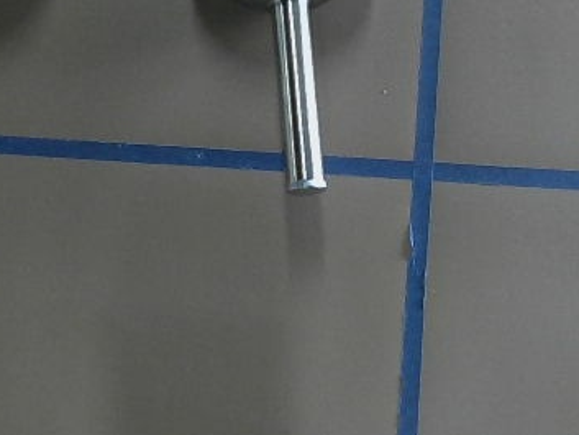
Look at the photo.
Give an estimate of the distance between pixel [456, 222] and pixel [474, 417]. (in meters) 0.099m.
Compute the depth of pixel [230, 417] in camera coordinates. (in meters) 0.398m.
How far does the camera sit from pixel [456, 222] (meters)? 0.392m.
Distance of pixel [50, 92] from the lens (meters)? 0.411m.
